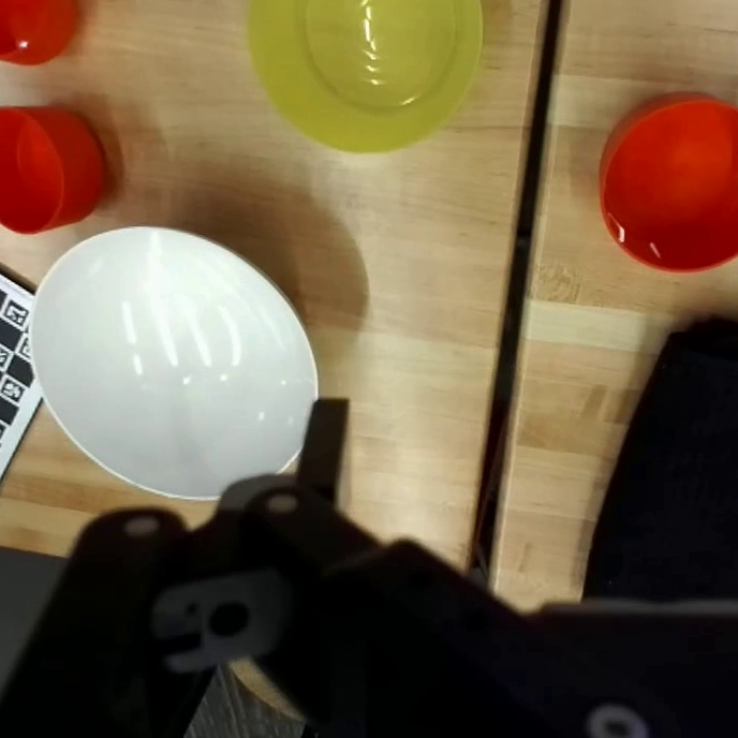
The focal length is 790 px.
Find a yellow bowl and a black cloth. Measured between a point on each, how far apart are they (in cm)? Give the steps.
Yellow bowl: pixel (364, 31), depth ≈ 43.4 cm
Black cloth: pixel (693, 541), depth ≈ 49.5 cm
Gap in the image plane ≈ 35.8 cm
Depth gap = 49.5 − 43.4 = 6.1 cm
Distance = √(gap in the image plane² + depth gap²) = √(35.8² + 6.1²) = 36.3 cm
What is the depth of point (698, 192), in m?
0.439
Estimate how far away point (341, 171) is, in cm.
47.0
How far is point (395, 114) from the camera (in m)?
0.442
